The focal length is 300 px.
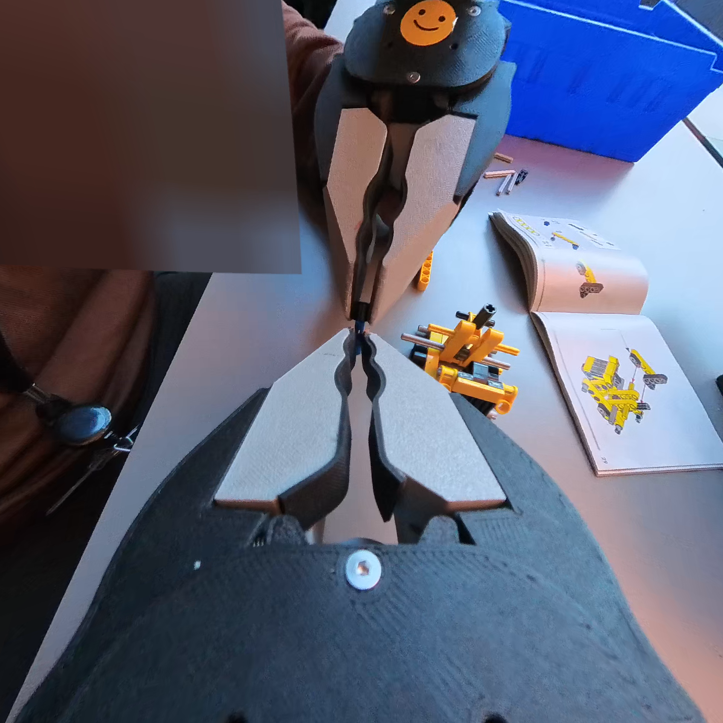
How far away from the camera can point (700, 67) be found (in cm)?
30.1

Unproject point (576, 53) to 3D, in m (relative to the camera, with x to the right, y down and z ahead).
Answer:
(0.215, -0.308, 0.303)

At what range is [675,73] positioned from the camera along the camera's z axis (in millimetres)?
308

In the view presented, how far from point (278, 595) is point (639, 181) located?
21.30 inches

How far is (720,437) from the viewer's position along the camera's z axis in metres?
0.206

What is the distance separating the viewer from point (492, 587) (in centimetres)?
4.8

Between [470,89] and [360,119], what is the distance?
0.052 m

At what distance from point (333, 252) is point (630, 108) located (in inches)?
16.97

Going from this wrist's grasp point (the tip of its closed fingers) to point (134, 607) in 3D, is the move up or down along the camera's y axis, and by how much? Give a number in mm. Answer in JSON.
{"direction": "down", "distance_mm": 53}

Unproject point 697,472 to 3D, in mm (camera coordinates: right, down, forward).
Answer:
(212, 70, 191)

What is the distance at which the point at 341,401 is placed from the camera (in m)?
0.093

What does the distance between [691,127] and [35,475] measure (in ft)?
3.044

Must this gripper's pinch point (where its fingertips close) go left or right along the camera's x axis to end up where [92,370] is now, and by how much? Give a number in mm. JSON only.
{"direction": "left", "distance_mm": 202}

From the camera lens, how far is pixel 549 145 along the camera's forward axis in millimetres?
382

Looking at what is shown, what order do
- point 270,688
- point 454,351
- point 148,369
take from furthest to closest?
point 148,369 → point 454,351 → point 270,688

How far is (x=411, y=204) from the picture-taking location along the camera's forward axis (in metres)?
0.137

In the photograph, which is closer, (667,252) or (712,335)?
(712,335)

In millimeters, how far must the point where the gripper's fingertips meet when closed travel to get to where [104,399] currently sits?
227

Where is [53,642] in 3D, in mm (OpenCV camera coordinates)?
(-117, 107, 115)

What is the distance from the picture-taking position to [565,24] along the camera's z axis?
286 millimetres

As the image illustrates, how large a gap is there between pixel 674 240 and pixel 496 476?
41.5 cm

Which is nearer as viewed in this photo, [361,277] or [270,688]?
[270,688]

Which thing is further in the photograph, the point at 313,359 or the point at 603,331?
the point at 603,331

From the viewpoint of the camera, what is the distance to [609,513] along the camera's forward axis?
171 mm

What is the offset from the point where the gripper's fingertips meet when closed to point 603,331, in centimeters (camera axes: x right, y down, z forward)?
(18.4, -0.8, 7.7)

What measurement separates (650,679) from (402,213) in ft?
0.482

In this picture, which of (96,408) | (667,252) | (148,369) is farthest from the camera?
(667,252)
